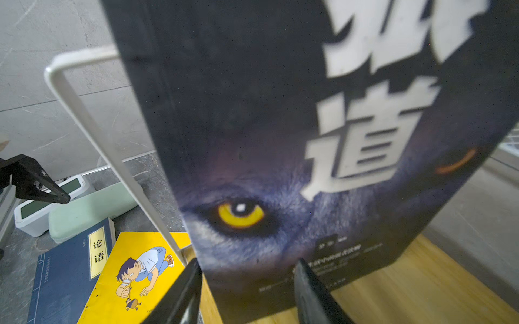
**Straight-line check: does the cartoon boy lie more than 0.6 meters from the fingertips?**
No

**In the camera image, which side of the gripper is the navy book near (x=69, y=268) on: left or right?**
left

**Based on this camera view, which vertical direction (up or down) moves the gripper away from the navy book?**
up

